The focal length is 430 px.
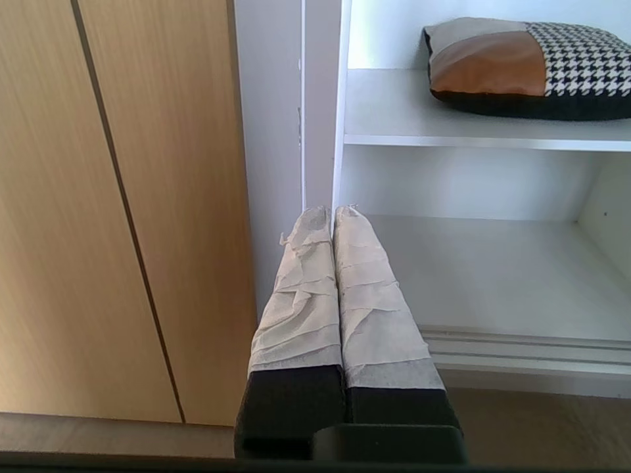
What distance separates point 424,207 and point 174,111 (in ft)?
3.38

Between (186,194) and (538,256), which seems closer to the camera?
(186,194)

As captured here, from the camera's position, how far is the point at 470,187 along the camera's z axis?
1341 mm

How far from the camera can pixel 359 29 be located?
1.10 meters

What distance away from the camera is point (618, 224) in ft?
3.78

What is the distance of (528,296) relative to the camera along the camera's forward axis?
111.7cm

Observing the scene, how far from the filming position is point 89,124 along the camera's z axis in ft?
1.68

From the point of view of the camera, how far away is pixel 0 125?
20.21 inches

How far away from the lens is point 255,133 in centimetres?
65.5

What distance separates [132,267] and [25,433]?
0.57 m

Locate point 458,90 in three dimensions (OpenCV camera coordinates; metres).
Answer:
(0.258, -0.263, 0.796)

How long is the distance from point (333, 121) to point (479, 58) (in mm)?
343

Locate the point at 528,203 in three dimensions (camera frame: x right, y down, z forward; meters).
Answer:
(0.647, -0.100, 1.347)

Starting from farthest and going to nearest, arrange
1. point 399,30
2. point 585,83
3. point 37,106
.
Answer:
point 399,30 → point 585,83 → point 37,106

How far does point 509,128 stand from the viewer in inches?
31.93

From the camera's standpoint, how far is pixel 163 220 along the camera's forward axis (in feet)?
1.93

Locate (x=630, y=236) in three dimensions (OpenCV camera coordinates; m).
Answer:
(0.774, 0.000, 1.102)

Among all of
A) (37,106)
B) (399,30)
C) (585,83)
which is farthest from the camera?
(399,30)

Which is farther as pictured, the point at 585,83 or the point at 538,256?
the point at 538,256

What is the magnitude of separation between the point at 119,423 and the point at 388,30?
113.0 centimetres

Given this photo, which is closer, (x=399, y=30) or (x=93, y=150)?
(x=93, y=150)

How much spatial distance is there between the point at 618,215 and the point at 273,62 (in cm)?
101.9

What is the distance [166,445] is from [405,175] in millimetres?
979
